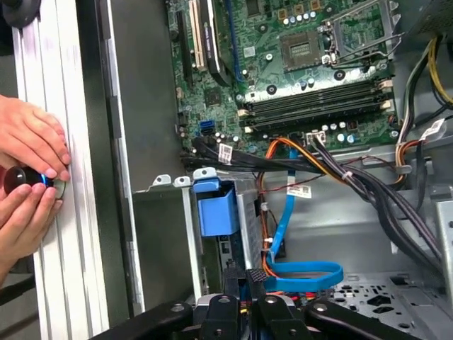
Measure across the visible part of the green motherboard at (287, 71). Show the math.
Real size ≈ 24.8 cm
Opposite edges: (176, 80), (391, 64)
Apparent size = sqrt((391 - 176)^2 + (80 - 64)^2) = 216 px
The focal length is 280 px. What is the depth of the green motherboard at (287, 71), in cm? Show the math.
Depth = focal length * real size / apparent size = 280 * 24.8 / 216 = 32.1 cm
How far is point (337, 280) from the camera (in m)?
0.177
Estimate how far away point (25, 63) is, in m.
0.463
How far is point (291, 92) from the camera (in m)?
0.321
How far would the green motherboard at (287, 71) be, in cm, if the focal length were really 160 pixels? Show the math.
Depth = focal length * real size / apparent size = 160 * 24.8 / 216 = 18.4 cm
